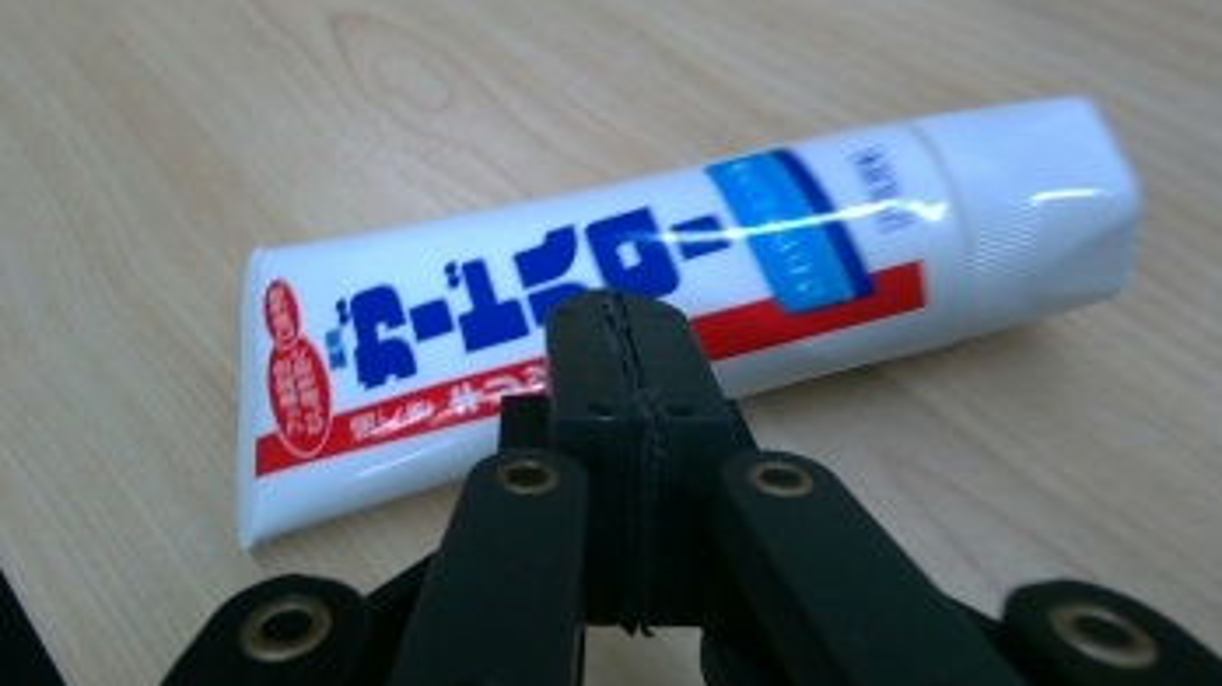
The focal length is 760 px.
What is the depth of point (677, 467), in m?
0.077
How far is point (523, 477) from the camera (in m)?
0.073
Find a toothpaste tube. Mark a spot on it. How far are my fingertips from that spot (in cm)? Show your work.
Where the fingertips would meet: pixel (605, 348), depth ≈ 11.2 cm
Toothpaste tube: pixel (782, 281), depth ≈ 12.1 cm
Forward = object depth − fingertip depth = 12.1 − 11.2 = 0.9 cm
Right of the fingertips ≈ 2.9 cm
Down from the fingertips ≈ -1.0 cm
Distance = √(forward² + right² + down²) = √(0.9² + 2.9² + (-1.0)²) = 3.2 cm
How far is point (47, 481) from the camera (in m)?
0.153
